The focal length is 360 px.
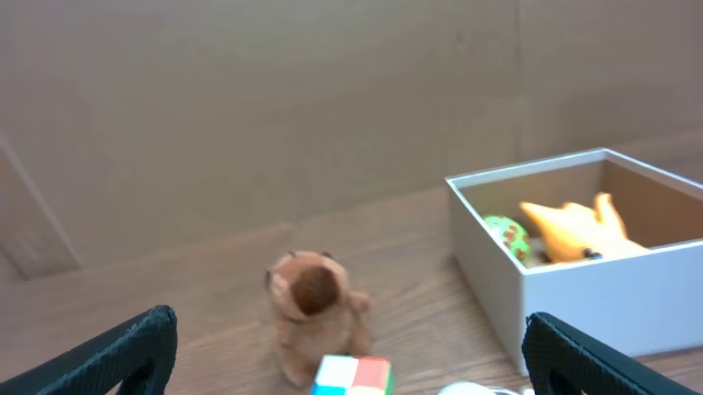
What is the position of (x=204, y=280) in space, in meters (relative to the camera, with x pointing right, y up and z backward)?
(-0.212, -0.117, -0.508)

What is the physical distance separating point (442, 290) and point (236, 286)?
0.881 feet

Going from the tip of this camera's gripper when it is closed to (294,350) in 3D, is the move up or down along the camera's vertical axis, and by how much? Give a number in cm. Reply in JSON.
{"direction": "down", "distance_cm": 9.7}

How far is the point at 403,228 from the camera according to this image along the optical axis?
0.534 meters

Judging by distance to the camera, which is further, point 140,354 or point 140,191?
point 140,191

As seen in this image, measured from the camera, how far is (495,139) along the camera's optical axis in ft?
2.080

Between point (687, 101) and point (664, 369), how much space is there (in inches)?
24.78

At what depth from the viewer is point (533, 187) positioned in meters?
0.417

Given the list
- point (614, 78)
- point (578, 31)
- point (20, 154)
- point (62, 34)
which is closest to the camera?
point (62, 34)

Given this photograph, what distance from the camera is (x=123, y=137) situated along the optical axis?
21.20 inches

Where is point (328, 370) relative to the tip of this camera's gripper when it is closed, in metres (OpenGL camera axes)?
(-0.017, -0.094, -0.169)

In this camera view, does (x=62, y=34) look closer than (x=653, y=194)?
No

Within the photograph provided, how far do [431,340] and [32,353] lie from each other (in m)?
0.476

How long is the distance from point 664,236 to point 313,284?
343mm

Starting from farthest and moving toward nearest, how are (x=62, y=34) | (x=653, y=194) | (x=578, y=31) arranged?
(x=578, y=31) > (x=62, y=34) > (x=653, y=194)

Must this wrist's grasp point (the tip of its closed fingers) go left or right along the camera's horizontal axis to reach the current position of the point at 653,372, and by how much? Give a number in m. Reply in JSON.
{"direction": "right", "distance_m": 0.054}

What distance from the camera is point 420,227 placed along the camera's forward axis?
0.528 m

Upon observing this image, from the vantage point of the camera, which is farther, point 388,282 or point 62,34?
point 62,34

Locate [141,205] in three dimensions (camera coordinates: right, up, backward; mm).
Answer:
(-349, -12, -584)

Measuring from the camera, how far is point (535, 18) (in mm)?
562

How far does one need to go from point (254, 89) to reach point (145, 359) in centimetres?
51.1

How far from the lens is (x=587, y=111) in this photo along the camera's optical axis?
2.093 ft

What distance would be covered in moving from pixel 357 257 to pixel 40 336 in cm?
42.7

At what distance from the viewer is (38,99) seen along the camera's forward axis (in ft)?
1.653

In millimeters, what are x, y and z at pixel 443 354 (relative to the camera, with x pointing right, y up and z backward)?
(80, -140, -317)

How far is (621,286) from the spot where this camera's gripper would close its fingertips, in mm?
244

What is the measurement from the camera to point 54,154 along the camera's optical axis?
0.534 m
